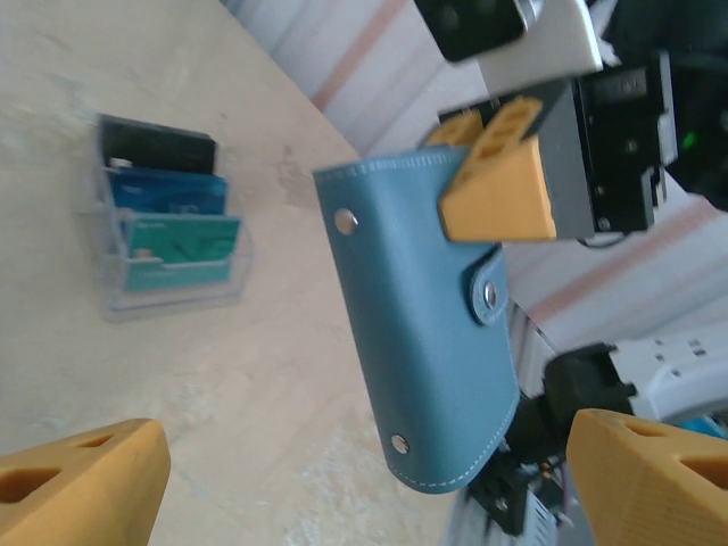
Which way should the wrist shift in the image, left or right, to go from hovering above the silver snap at (x=345, y=221) to hovering above the teal credit card at (x=178, y=250)? Return JSON.
=> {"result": "left"}
Looking through the camera, which side of the teal credit card at (x=178, y=250) does the silver snap at (x=345, y=221) not sit on, left or right? Return JSON.
=> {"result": "left"}
For the silver snap at (x=345, y=221) and the teal credit card at (x=178, y=250) to be equally far from the camera by moving only the teal credit card at (x=178, y=250), should the teal credit card at (x=178, y=250) go away from the camera or toward the camera? Return JSON.
=> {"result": "toward the camera"}
Of the statements the silver snap at (x=345, y=221) is nearer or the teal credit card at (x=178, y=250) is nearer, regarding closeness to the lens, which one is an error? Return JSON.
=> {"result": "the teal credit card is nearer"}
